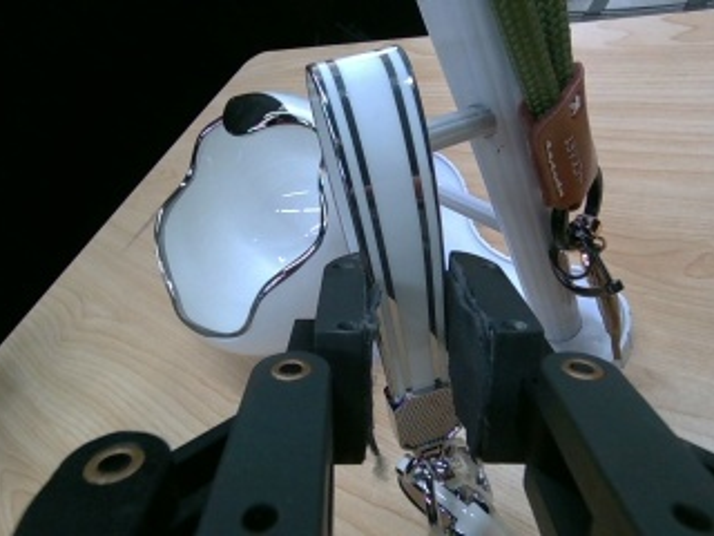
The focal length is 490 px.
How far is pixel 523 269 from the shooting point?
17.5 cm

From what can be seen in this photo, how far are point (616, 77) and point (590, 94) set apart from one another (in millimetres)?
19

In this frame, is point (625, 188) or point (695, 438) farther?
point (625, 188)

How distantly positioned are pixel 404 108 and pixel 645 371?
175 mm

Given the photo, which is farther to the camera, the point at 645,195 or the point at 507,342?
the point at 645,195

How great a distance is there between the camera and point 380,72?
0.082 meters

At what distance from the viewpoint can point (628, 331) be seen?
0.649ft

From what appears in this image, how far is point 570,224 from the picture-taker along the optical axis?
146 mm

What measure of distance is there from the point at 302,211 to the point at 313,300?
0.317 feet

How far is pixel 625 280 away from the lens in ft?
0.729

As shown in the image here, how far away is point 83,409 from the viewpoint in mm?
351

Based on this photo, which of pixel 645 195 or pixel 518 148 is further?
pixel 645 195

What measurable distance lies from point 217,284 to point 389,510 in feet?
0.502

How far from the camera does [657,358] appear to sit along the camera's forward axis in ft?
0.648

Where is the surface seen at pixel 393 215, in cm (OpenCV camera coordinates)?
(0.7, -0.9, 8.7)

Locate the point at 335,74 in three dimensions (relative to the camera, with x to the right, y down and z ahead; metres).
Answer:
(-0.004, -0.033, 0.083)

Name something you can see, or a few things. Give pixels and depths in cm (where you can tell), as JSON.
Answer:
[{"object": "chrome clasp", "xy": [438, 479]}, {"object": "olive woven cord", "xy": [538, 43]}, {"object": "bowl", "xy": [244, 253], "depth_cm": 30.4}, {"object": "strap", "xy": [378, 190], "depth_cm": 8.5}]

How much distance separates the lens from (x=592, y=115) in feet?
0.947
